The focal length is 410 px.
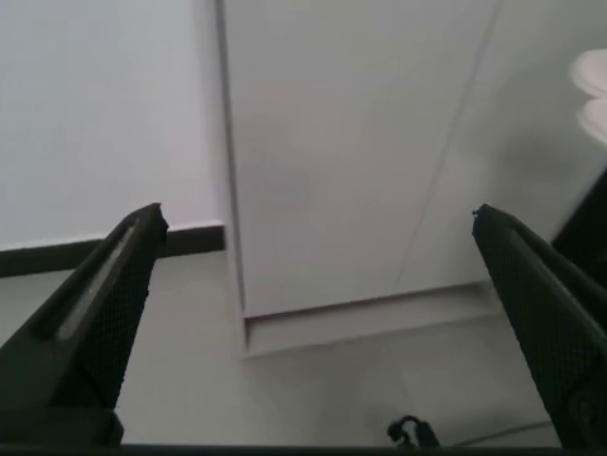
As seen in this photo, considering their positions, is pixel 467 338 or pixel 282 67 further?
pixel 467 338

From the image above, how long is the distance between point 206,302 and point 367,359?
0.918 feet

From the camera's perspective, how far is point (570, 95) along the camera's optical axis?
1.323 feet

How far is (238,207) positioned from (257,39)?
0.501 feet

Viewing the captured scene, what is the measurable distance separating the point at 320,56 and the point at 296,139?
0.235ft

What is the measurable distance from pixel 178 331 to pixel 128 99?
35.8 centimetres

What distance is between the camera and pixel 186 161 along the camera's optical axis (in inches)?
24.13

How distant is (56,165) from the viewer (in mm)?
562

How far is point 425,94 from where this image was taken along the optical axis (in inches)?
13.95

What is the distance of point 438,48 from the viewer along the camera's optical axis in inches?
12.84

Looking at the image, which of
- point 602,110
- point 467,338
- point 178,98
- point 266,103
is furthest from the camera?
point 467,338

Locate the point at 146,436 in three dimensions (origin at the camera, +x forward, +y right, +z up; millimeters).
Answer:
(550, -216, -285)

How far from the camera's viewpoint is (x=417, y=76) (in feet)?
1.114

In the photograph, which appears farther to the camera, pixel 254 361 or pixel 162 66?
pixel 254 361

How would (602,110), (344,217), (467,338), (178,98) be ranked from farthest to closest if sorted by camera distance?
1. (467,338)
2. (178,98)
3. (344,217)
4. (602,110)

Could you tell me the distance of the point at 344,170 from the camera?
0.390 meters

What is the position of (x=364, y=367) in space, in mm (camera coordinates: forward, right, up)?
(647, 95, -219)

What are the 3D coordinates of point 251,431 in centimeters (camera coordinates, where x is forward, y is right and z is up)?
(57.3, -7.5, -28.6)

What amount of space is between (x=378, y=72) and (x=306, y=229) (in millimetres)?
175

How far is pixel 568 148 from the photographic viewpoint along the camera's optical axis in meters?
0.460

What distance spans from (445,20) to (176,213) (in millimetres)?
504

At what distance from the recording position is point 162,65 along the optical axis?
1.655 feet
